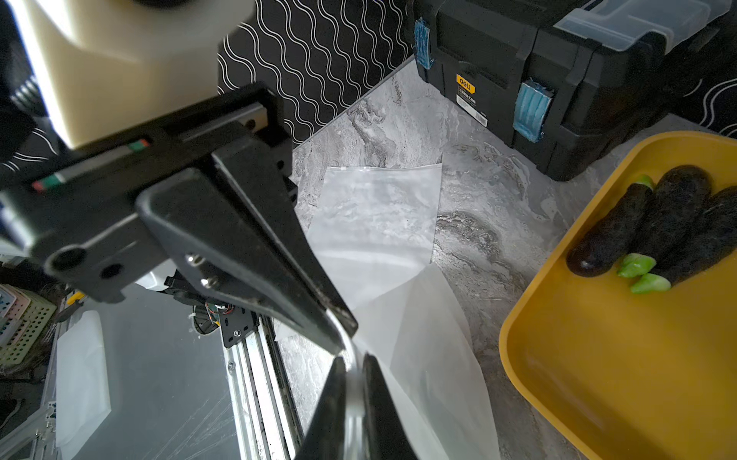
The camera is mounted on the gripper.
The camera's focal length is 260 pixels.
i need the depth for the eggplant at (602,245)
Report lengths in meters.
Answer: 0.310 meters
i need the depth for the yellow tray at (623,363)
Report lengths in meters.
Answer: 0.290 meters
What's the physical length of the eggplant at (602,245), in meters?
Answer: 0.136 meters
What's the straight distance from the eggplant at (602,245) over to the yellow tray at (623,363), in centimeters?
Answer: 12.4 centimeters
